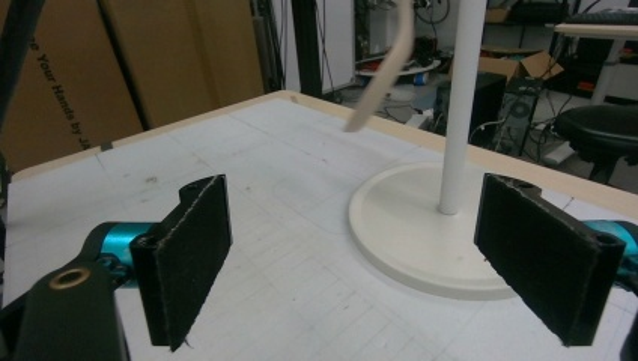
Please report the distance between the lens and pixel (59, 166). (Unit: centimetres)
approx. 55.0 centimeters

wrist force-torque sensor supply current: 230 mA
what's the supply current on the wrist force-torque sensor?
The supply current reads 230 mA.

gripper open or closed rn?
It's open.

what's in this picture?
A wrist camera view of two black gripper fingers over a white tabletop, with a white pole on a round base in front and a cluttered workspace behind.

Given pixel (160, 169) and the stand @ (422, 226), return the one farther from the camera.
pixel (160, 169)

